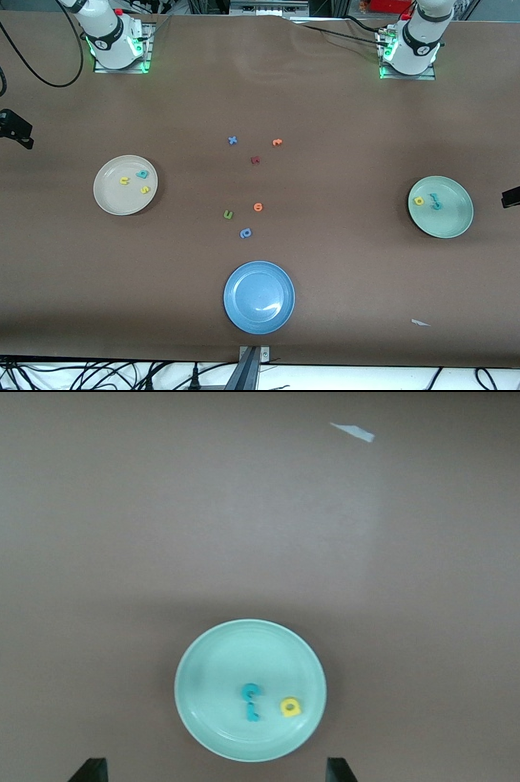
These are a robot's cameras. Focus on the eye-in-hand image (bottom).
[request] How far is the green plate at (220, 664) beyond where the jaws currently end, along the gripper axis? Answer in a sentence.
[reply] In the gripper's forward direction, the gap from the tips to the green plate at (220, 664) measures 34 cm.
